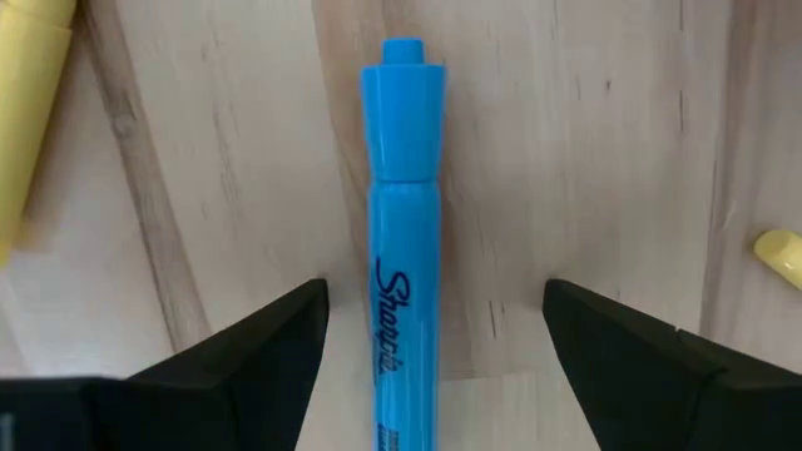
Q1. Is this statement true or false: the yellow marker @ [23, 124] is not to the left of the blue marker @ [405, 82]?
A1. False

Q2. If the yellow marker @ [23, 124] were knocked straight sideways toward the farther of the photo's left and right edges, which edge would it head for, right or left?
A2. Right

